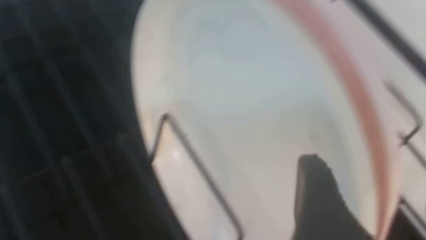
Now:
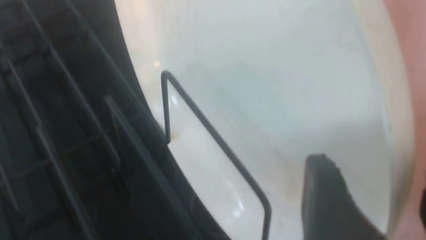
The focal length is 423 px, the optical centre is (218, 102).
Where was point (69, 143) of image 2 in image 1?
[62, 151]
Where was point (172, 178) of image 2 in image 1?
[152, 189]
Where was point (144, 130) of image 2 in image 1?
[129, 145]
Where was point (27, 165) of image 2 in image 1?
[23, 170]
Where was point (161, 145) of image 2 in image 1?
[144, 159]
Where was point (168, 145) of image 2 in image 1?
[152, 162]
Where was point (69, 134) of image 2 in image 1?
[62, 144]
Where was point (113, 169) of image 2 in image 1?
[101, 178]
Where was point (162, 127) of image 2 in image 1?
[149, 146]
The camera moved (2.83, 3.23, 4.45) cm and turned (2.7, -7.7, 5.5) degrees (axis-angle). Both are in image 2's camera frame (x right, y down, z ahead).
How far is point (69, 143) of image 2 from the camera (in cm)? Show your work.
Match in image 1: (62, 151)
Lens distortion: small
Without the rotation = (62, 151) rotated by (-2.7, 7.7, -5.5) degrees = (129, 181)
Disparity in x = 129 − 69 = 60 px
Pixels from centre = 129 − 218 = -89 px
Depth = (focal length × move right − pixels from centre × move ahead) ÷ disparity = (423 × 2.83 − (-89) × 4.45) ÷ 60 = (1197.09 − (-396.05)) ÷ 60 = 1593.14 ÷ 60 = 26.6 cm
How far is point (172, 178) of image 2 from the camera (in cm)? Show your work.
Match in image 1: (152, 189)
Lens distortion: small
Without the rotation = (152, 189) rotated by (-2.7, 7.7, -5.5) degrees = (218, 212)
Disparity in x = 218 − 172 = 46 px
Pixels from centre = 218 − 218 = 0 px
Depth = (focal length × move right − pixels from centre × move ahead) ÷ disparity = (423 × 2.83 − 0 × 4.45) ÷ 46 = (1197.09 − 0) ÷ 46 = 1197.09 ÷ 46 = 26.0 cm
